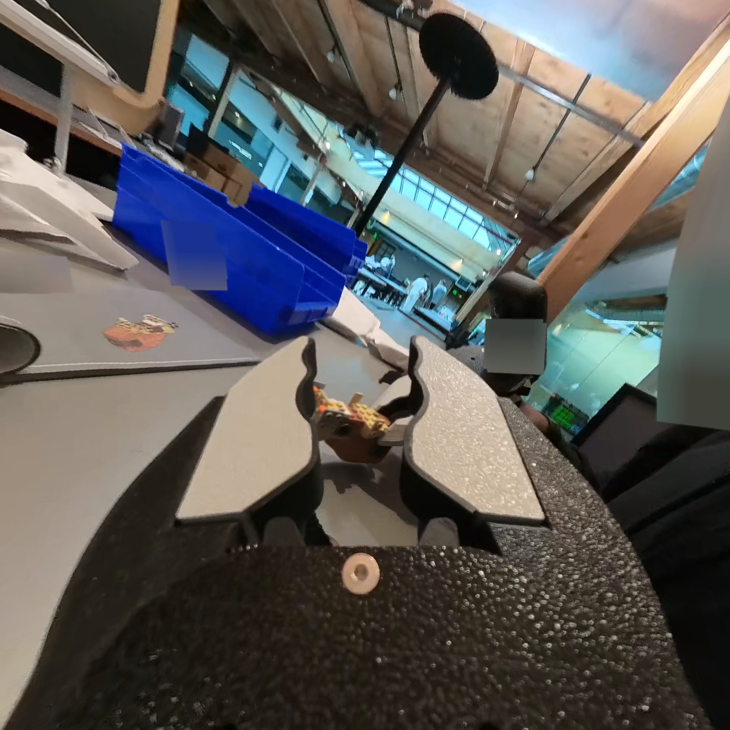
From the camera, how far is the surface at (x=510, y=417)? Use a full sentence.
From the look of it, the surface at (x=510, y=417) is 8.5 centimetres from the camera.

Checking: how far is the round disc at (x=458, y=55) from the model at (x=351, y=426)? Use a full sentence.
The estimated distance from the model at (x=351, y=426) to the round disc at (x=458, y=55) is 180.3 centimetres.

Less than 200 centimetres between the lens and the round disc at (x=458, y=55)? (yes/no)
Yes

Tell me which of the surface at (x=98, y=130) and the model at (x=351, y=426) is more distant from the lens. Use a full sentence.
Given the surface at (x=98, y=130) and the model at (x=351, y=426), the farther one from the lens is the surface at (x=98, y=130).

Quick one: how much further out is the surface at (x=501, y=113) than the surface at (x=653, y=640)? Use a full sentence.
How much farther the surface at (x=501, y=113) is than the surface at (x=653, y=640) from the camera: 382.4 centimetres.

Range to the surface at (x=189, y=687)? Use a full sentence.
The depth of the surface at (x=189, y=687) is 3.8 centimetres.

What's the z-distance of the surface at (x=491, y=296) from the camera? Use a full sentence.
From the look of it, the surface at (x=491, y=296) is 25.4 centimetres from the camera.

